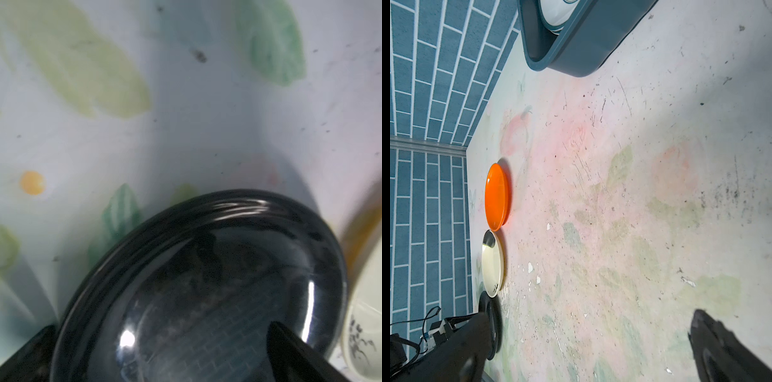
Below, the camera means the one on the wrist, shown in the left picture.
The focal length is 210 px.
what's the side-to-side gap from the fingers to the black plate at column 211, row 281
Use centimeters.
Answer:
right 2.4
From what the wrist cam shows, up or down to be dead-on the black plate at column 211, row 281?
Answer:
up
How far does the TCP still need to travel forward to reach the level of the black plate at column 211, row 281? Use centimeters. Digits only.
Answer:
1.3
